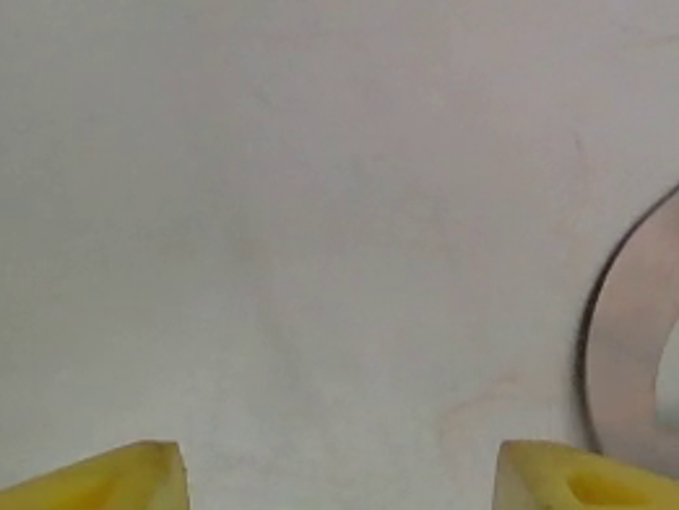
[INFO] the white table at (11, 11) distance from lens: 9.8 cm.
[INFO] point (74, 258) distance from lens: 10.7 cm.
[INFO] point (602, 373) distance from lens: 14.4 cm.
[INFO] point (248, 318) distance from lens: 11.8 cm.
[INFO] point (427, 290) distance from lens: 12.8 cm.
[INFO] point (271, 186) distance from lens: 11.5 cm.
